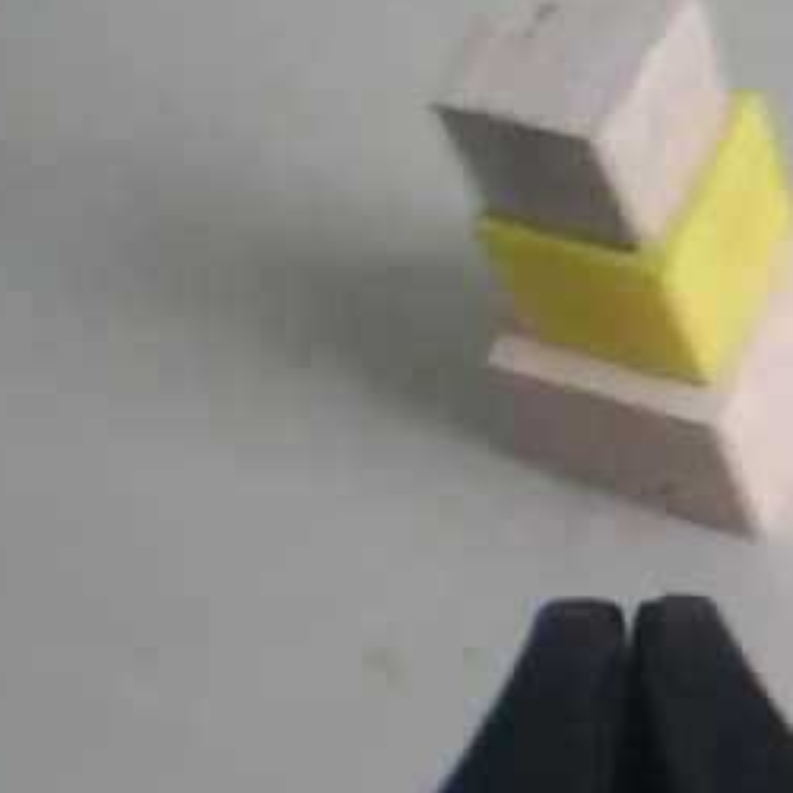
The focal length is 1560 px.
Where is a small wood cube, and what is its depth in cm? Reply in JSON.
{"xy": [585, 103], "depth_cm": 36.4}
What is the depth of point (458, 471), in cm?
54.4
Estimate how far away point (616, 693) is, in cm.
9.9
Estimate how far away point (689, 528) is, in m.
0.509
